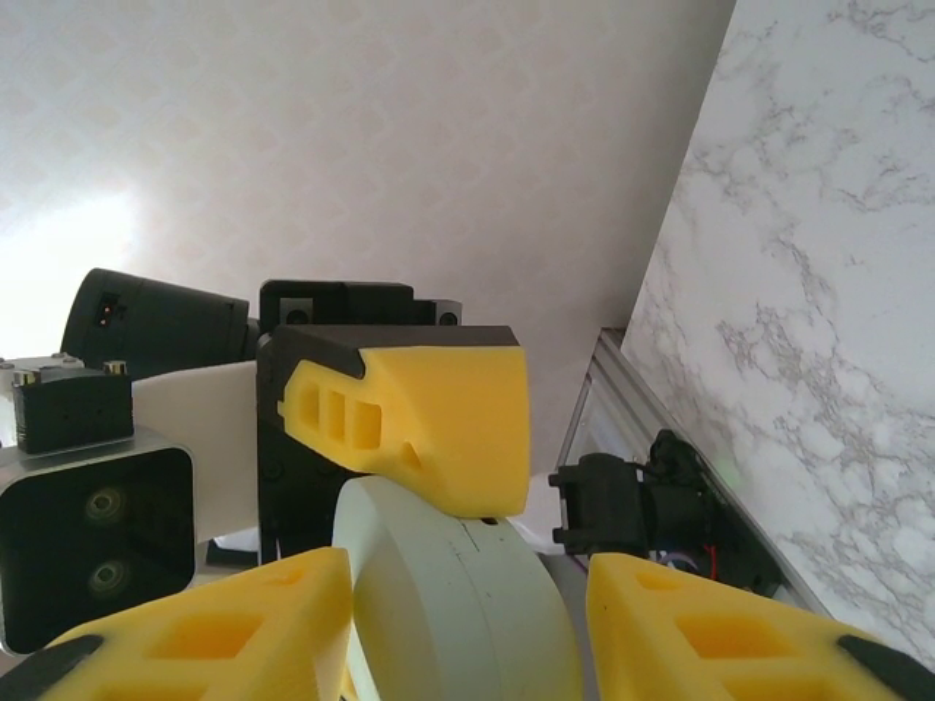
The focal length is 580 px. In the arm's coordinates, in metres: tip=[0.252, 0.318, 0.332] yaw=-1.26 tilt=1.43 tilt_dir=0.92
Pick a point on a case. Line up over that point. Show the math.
Case: at (455, 599)
Where the gripper would land: (470, 573)
Offset right in the image: about 0.013 m, ignoring height (the point only appears left of the landing spot because of the viewpoint)
Offset up in the image: about -0.005 m
Image right, in the arm's axes = (cos(yaw), sin(yaw)) = (cos(-1.26), sin(-1.26)) = (0.306, -0.952)
Image up, in the arm's axes = (-sin(yaw), cos(yaw)) = (0.952, 0.306)
Move = offset right * image right + offset up * image up = 0.013 * (0.306, -0.952) + (-0.005) * (0.952, 0.306) = (-0.001, -0.014) m
Goal = tip + move = (0.252, 0.318) + (-0.001, -0.014) = (0.251, 0.304) m
Length of the move = sqrt((-0.001)^2 + (-0.014)^2) = 0.014 m
Lined up to begin with (within 0.02 m)? 0.014 < 0.02, so yes
